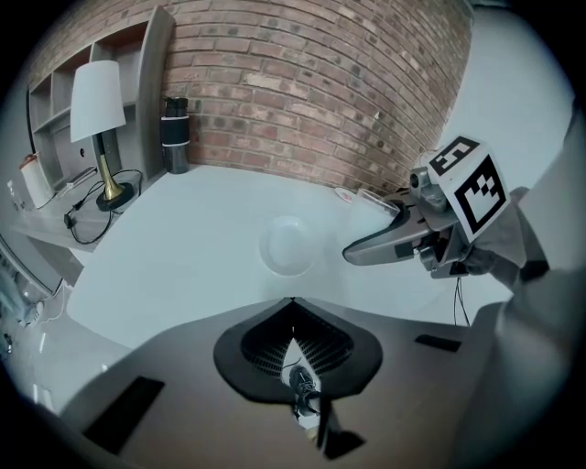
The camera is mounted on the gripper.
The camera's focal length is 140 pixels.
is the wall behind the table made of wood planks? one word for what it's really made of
brick
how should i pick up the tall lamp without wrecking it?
grip it by its stem or base rather than the shade, and watch out for the cord.
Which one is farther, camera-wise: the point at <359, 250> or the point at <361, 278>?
The point at <361, 278>.
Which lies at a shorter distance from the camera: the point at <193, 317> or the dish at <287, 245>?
The point at <193, 317>.
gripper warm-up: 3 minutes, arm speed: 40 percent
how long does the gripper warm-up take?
the gripper warm-up takes 3 minutes.
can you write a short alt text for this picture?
a fisheye view from a robot gripper over a white table, with a second robotic gripper on the right and a brick wall behind.
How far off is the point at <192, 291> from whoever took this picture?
16.6 cm.
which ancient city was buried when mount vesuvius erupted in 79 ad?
pompeii
